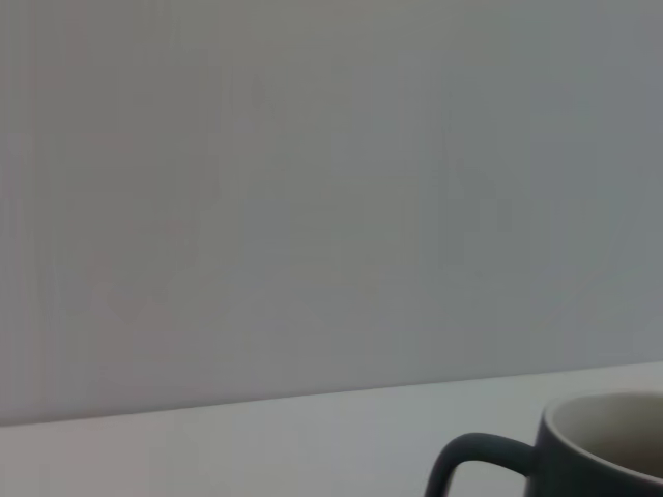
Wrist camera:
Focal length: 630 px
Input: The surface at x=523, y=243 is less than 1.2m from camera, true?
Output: Yes
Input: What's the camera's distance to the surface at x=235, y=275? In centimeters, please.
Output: 45cm
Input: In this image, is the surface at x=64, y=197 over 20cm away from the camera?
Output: Yes
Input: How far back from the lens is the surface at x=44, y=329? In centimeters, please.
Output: 42cm
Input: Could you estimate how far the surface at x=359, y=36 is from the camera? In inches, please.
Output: 17in
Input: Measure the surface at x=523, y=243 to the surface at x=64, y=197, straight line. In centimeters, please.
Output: 34cm
